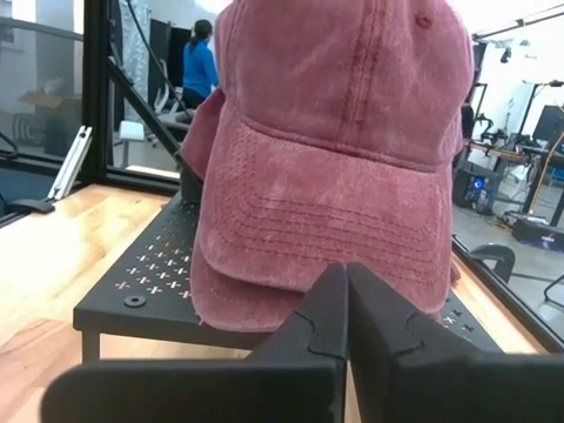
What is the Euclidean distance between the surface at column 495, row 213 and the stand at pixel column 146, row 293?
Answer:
5.23 m
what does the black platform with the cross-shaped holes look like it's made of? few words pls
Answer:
Black painted metal
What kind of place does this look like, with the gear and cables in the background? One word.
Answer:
Lab
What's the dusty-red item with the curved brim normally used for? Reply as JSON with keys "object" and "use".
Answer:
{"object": "baseball cap", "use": "worn on the head to shade the face from the sun"}
